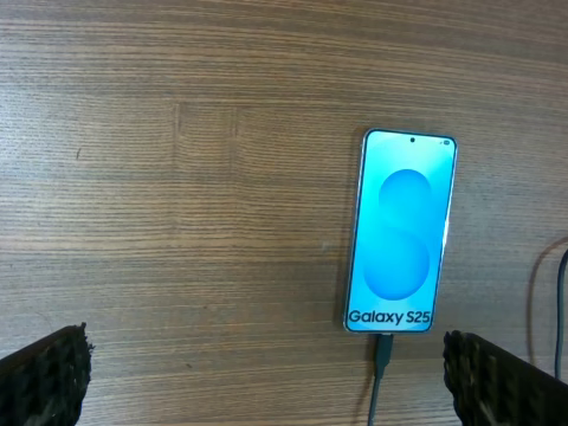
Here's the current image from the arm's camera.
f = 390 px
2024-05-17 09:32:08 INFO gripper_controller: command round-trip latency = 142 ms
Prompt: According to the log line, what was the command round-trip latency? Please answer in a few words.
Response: 142 ms

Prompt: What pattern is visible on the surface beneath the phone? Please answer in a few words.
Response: Brown wood grain

Prompt: What depth would a depth sensor at the camera report for the phone seen at (401, 234)? Reply in plain English.
Response: 274 mm.

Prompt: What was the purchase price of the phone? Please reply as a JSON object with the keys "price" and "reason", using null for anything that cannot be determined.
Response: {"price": null, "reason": "The purchase price cannot be determined from the photo."}

Prompt: Who's closer to the camera, the spot at (486, 170) or the spot at (479, 407)? Reply in plain English.
Response: The spot at (479, 407), it seems.

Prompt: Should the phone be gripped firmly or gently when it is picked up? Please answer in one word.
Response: Gently

Prompt: quick q: the spot at (269, 368) under 100 mm from the cam? Write 1 for yes and 0 for no.
Response: 0

Prompt: How far off is the spot at (557, 134) from whoever took this picture? Reply in plain English.
Response: The spot at (557, 134) sits about 300 mm away.

